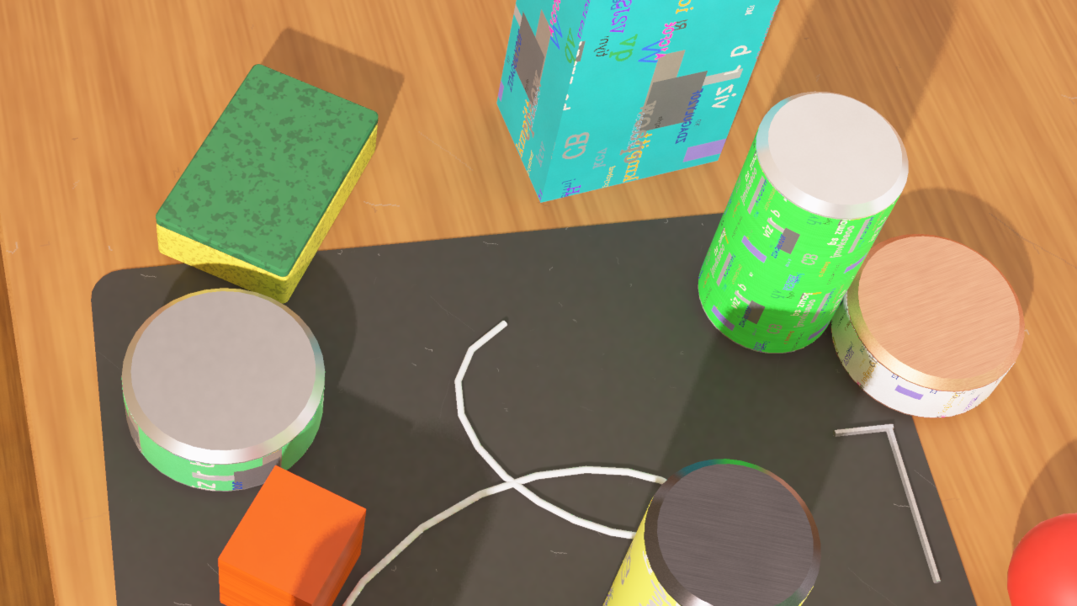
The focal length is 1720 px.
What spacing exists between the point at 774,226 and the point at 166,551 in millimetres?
290

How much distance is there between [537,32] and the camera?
2.575 feet

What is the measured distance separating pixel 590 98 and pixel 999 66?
0.274 meters

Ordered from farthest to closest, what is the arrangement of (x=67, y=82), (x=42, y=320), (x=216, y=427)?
(x=67, y=82) > (x=42, y=320) > (x=216, y=427)

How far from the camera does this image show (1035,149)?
0.902 meters

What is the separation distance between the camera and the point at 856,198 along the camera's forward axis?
28.07 inches

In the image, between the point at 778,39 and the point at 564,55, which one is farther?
the point at 778,39

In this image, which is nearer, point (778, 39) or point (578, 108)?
point (578, 108)

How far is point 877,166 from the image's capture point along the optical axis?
28.48 inches

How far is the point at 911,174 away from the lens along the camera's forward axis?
88.2 centimetres

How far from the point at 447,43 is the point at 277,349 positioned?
22.2 centimetres

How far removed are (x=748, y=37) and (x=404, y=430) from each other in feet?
0.773

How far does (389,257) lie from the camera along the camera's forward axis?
811 millimetres

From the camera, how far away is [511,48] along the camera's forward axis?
82.4cm

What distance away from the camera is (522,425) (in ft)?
2.542

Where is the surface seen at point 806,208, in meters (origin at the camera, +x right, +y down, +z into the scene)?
(0.111, -0.039, 0.712)

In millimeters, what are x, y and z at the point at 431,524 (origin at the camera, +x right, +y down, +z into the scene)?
(-46, 95, 741)
